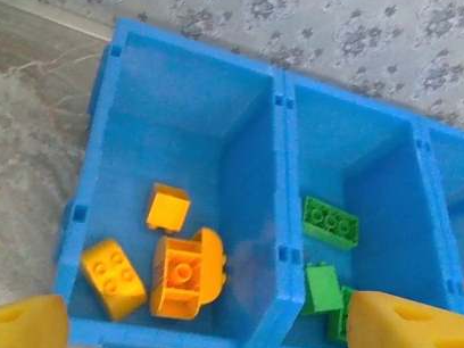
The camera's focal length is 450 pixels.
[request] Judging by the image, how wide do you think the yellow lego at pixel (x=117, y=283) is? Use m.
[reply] 0.033 metres
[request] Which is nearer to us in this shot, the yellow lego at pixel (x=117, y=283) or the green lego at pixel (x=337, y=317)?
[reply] the yellow lego
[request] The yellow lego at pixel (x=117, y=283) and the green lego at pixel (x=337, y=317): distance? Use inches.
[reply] 8.0 inches
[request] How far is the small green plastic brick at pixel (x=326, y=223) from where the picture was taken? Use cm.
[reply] 45.1 centimetres
